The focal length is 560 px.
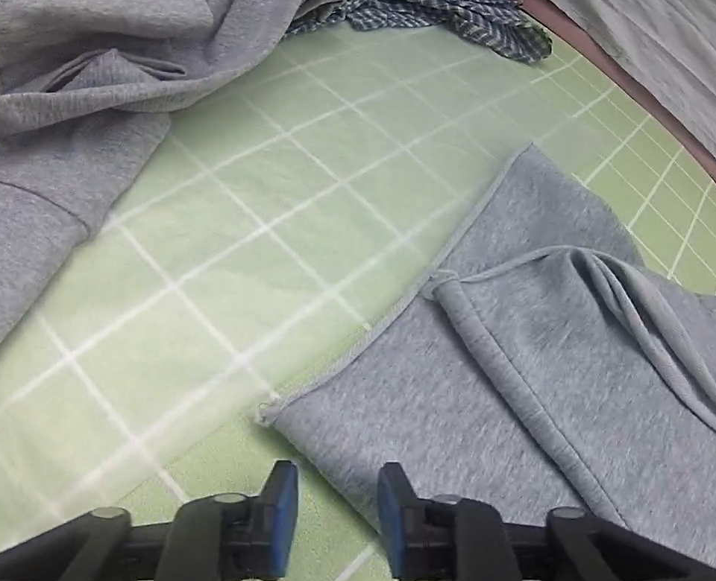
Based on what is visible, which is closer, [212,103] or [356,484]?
[356,484]

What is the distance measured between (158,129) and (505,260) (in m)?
0.168

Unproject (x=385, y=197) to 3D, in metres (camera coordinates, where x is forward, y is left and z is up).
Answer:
(0.258, -0.013, 0.044)

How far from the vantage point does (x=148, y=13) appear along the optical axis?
21.1 cm

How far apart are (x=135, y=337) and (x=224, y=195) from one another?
7.6 cm

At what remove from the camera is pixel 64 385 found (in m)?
0.166

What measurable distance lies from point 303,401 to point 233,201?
0.310 ft

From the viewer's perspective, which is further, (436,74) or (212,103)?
(436,74)

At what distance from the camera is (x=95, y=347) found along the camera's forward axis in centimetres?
17.7

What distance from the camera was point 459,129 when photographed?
0.309 metres

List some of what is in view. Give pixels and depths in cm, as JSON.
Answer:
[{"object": "green grid bench", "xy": [189, 280], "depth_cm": 20.3}]

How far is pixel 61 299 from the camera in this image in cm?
18.2

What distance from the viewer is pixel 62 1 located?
18.7 cm

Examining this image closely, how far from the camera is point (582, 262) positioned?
25.6 centimetres

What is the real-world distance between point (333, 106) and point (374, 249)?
0.312ft

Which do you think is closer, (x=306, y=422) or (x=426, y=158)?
(x=306, y=422)

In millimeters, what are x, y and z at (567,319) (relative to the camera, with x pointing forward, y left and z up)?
(241, -96, -12)

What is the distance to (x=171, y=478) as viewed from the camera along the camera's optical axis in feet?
0.531
